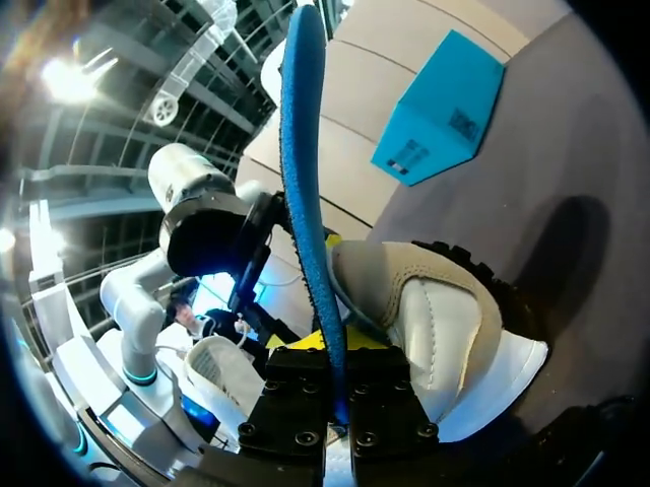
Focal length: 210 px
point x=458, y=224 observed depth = 8.9 inches
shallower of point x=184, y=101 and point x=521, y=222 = Point x=521, y=222
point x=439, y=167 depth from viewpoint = 14.4 inches
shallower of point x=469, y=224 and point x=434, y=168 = Point x=469, y=224
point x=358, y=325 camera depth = 4.2 inches
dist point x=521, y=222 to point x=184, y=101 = 211.3 inches
